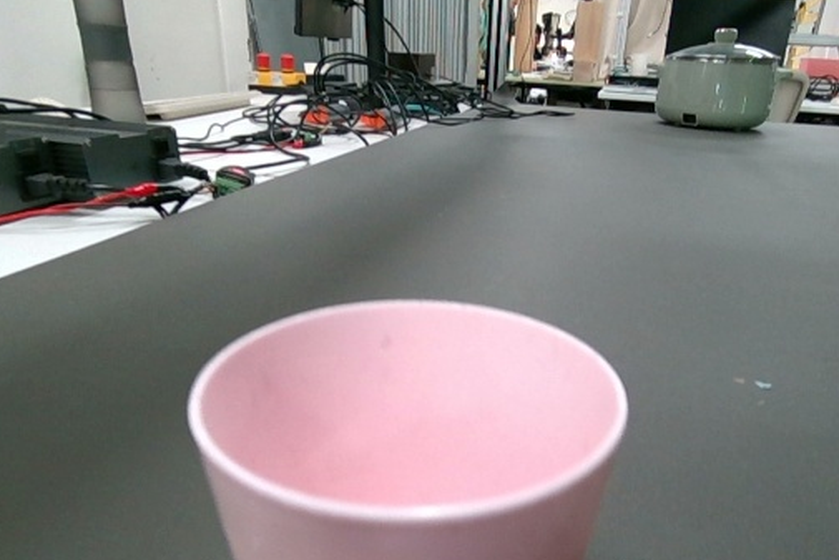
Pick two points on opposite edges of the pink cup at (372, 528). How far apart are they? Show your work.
Real size: about 5.7 cm
Opposite edges: (225, 528), (590, 528)
Apparent size = 590 - 225 = 365 px
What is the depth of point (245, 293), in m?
0.377
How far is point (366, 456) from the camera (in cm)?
14.9
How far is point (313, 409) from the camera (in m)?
0.136
